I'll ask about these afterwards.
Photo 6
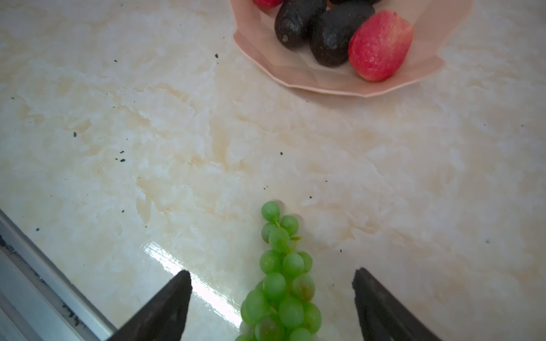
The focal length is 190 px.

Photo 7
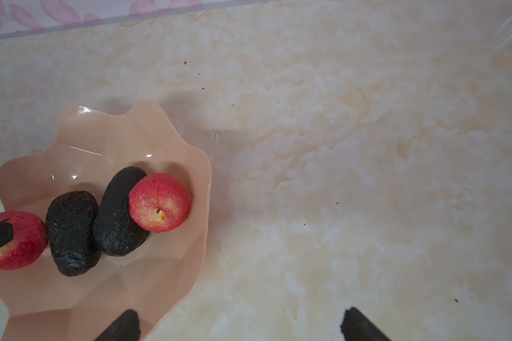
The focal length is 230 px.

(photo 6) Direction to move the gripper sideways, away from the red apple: left.
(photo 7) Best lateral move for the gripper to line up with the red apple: left.
